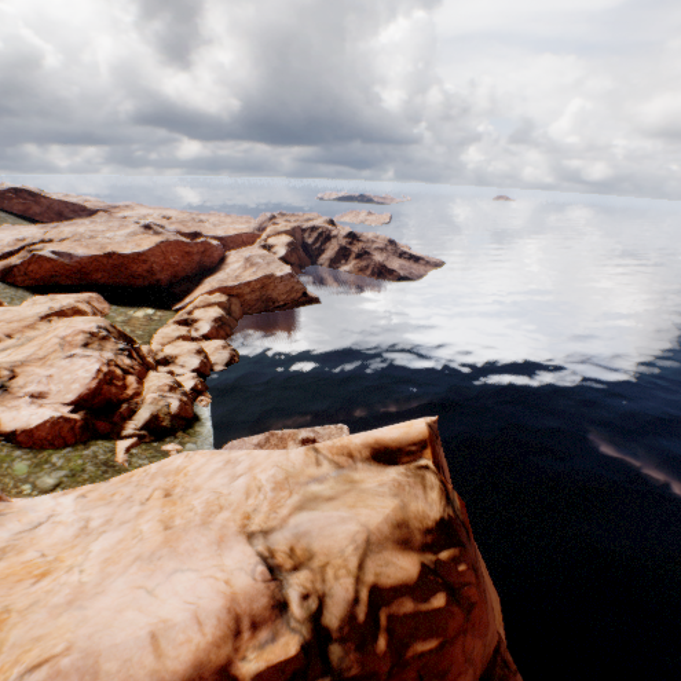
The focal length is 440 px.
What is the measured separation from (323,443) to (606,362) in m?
68.2

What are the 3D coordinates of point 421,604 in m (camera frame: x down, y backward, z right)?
(6.83, -10.77, 2.09)

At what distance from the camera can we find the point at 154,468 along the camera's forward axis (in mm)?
14073

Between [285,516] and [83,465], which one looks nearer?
[285,516]

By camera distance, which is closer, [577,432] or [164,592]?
[164,592]

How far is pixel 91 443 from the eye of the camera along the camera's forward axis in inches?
1632

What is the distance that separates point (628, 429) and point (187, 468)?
5380 centimetres

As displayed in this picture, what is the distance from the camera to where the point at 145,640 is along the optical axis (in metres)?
8.04

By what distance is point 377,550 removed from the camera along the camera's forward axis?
11299 millimetres

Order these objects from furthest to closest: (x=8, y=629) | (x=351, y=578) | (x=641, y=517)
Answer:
1. (x=641, y=517)
2. (x=351, y=578)
3. (x=8, y=629)

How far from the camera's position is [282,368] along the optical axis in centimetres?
6379

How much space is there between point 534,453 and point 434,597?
130 ft

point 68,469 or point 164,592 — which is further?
point 68,469

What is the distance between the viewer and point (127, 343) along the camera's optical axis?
54709mm

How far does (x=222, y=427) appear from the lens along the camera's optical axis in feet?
163

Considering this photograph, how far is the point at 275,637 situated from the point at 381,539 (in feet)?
12.4

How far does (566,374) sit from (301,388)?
38.8 meters

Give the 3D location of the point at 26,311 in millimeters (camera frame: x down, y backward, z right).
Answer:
(-3472, -60207, -40944)

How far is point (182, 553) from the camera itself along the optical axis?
10.3m

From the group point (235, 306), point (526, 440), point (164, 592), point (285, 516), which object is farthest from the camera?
point (235, 306)

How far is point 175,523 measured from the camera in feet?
37.2

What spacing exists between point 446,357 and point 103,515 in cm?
6100

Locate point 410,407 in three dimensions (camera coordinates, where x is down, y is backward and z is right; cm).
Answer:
(858, -5404, 880)
